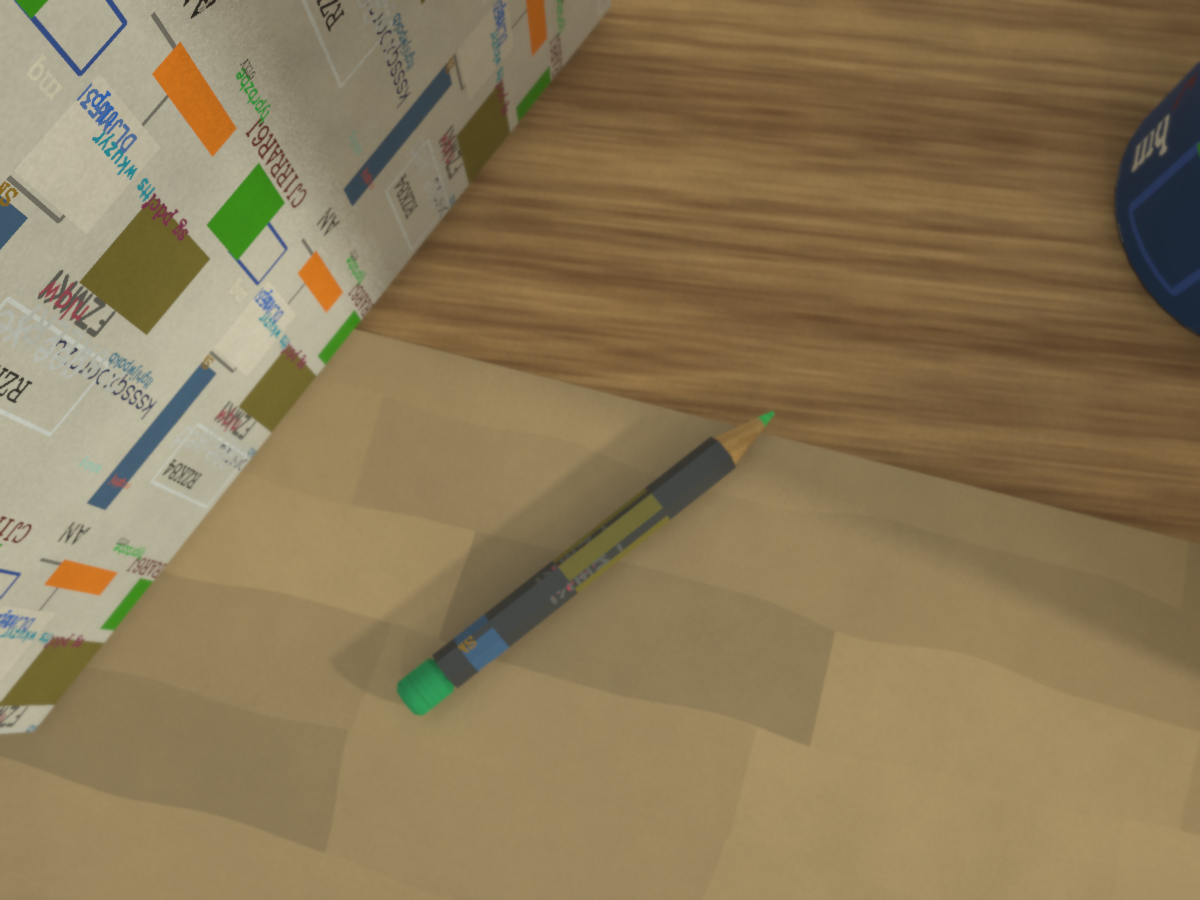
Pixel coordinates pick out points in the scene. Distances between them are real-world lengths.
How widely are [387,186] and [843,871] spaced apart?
15.7 cm

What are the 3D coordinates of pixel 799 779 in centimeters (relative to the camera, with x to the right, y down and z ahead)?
(3.9, 6.5, 22.8)

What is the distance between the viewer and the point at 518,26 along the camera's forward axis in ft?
0.736

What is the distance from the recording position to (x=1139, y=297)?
25.1cm

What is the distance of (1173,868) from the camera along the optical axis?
22.4 centimetres

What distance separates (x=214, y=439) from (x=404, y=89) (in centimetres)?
7.4

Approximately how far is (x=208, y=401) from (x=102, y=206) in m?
0.064

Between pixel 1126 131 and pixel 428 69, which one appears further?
pixel 1126 131

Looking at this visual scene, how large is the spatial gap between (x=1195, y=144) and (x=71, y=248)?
193 mm

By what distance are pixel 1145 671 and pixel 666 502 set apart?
102 millimetres

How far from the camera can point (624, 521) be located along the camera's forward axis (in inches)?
9.07

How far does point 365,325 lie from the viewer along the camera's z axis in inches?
9.84

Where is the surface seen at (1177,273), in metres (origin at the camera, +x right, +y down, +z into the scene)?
(0.117, -0.036, 0.234)

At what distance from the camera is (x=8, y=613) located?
0.626 feet

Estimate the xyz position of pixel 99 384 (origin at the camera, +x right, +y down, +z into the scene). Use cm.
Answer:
(-7.4, -1.0, 17.2)

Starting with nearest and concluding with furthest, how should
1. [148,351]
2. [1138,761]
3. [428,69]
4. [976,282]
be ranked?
[148,351] < [428,69] < [1138,761] < [976,282]

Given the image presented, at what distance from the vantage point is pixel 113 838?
0.226 m

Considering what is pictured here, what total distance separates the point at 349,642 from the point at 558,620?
4.2 cm

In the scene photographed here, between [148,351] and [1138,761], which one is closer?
[148,351]

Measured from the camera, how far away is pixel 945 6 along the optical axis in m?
0.265

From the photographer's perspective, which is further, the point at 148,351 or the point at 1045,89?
the point at 1045,89

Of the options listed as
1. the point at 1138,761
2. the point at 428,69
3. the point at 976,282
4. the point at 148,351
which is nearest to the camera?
the point at 148,351

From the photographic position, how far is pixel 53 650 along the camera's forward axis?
21.4 centimetres
